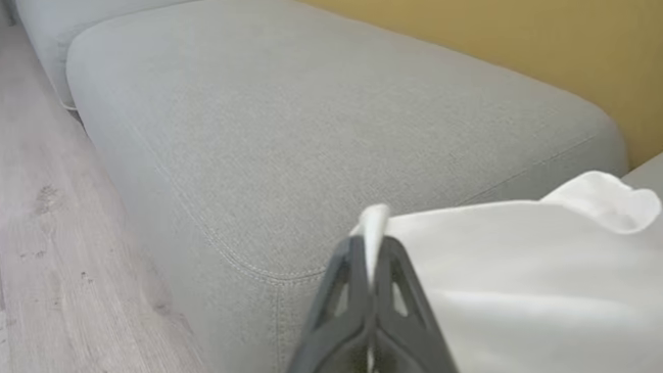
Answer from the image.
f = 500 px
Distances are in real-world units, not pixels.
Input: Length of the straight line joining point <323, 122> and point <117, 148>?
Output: 365 mm
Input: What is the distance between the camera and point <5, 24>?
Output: 2896 mm
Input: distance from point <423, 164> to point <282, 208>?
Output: 157 mm
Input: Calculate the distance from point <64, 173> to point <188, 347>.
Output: 771 mm
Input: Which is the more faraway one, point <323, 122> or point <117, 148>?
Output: Point <117, 148>
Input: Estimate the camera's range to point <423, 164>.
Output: 532 mm
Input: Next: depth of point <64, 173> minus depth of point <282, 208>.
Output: 858 mm
